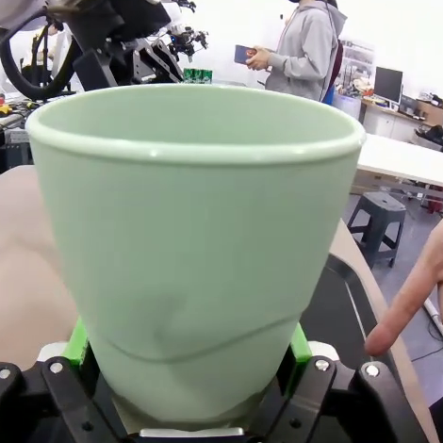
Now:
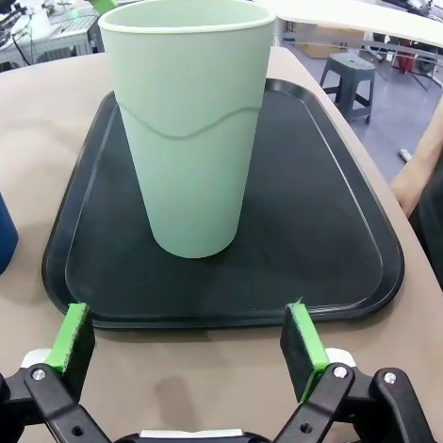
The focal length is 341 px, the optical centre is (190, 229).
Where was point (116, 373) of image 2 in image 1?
out of view
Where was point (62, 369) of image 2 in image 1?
on the gripper
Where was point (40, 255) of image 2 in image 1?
hidden
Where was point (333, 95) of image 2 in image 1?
[360, 234]
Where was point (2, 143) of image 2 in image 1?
[5, 260]
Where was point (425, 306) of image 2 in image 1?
out of view
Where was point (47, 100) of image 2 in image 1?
hidden
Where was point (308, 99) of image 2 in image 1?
[351, 278]
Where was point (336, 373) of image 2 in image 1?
on the gripper
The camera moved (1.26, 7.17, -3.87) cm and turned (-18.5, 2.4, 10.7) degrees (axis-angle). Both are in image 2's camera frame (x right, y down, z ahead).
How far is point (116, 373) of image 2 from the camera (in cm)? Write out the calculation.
Same point in image 1: out of view, so can't triangulate
Estimated depth ≈ 18.9 cm
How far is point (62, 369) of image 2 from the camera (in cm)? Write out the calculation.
Same point in image 1: it moves with the camera, so can't triangulate
Estimated depth ≈ 9.3 cm
